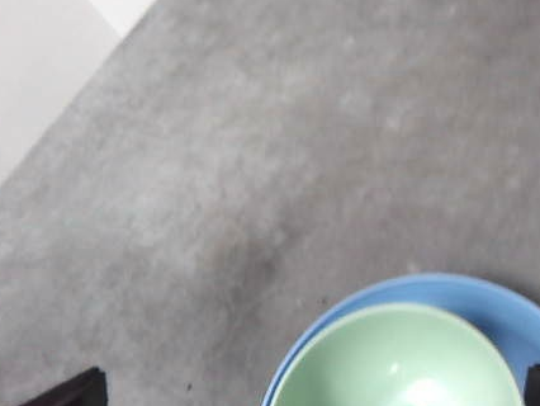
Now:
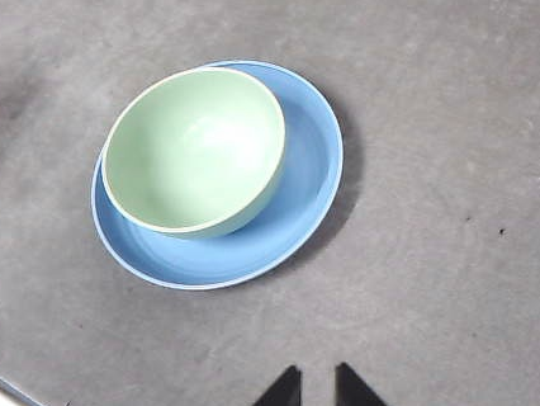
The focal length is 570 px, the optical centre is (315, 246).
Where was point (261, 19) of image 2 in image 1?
[344, 167]
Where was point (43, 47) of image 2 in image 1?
[144, 214]
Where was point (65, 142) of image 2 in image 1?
[151, 312]
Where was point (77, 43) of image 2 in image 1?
[173, 208]
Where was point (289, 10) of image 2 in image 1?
[373, 154]
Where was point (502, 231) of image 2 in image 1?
out of view
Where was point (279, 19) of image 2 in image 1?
[362, 165]
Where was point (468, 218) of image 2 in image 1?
out of view
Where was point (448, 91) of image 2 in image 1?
out of view
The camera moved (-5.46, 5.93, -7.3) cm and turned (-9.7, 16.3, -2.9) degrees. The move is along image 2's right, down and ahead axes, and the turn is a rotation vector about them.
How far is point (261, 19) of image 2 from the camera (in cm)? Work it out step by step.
Match in image 1: (344, 167)
Lens distortion: small
With the camera's turn undone = (344, 167) rotated by (9.7, -16.3, 2.9) degrees = (184, 59)
Shift in x = 184 − 261 = -77 px
Pixels from centre = 184 − 315 = -131 px
Depth = (focal length × move right − pixels from centre × move ahead) / shift = (570 × (-5.46) − (-131) × (-7.3)) / (-77) = (-3112.2 − 956.3) / (-77) = -4068.5 / (-77) = 52.8 cm
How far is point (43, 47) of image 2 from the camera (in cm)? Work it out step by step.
Match in image 1: (144, 214)
Lens distortion: small
With the camera's turn undone = (144, 214) rotated by (9.7, -16.3, 2.9) degrees = (-59, 88)
Shift in x = -59 − 43 = -102 px
Pixels from centre = -59 − 315 = -374 px
Depth = (focal length × move right − pixels from centre × move ahead) / shift = (570 × (-5.46) − (-374) × (-7.3)) / (-102) = (-3112.2 − 2730.2) / (-102) = -5842.4 / (-102) = 57.3 cm
